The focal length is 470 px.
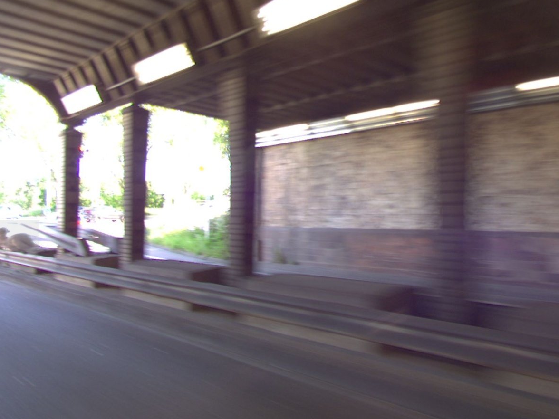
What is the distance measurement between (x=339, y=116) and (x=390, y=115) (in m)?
2.11

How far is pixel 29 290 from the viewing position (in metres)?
11.1

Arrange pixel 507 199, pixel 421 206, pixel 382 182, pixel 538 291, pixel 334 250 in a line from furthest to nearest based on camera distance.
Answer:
pixel 334 250
pixel 382 182
pixel 421 206
pixel 507 199
pixel 538 291

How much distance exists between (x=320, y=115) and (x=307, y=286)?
4577 millimetres

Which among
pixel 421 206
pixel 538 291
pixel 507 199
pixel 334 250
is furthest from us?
pixel 334 250

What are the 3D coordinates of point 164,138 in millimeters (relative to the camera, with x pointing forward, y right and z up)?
(77443, -17602, 10900)

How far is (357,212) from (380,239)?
1.15 metres

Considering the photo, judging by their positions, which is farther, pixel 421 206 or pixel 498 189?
pixel 421 206

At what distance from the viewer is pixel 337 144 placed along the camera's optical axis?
45.5ft

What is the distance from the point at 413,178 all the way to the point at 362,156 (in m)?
1.81

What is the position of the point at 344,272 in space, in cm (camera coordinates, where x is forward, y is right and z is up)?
(1333, 187, -174)

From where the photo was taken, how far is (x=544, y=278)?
9237 millimetres

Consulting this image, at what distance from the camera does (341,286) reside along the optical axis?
39.7 ft

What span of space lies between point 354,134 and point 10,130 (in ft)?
210

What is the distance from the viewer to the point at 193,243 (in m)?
21.8

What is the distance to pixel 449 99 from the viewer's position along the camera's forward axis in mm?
4337

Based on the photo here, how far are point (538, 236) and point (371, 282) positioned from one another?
4.24 metres

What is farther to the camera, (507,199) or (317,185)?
(317,185)

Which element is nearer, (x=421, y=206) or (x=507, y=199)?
(x=507, y=199)

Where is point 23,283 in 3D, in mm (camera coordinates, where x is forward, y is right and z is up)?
(11821, -5809, -1659)

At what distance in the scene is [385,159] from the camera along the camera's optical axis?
12506 millimetres

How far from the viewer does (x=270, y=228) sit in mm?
16090

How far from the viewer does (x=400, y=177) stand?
39.7 feet
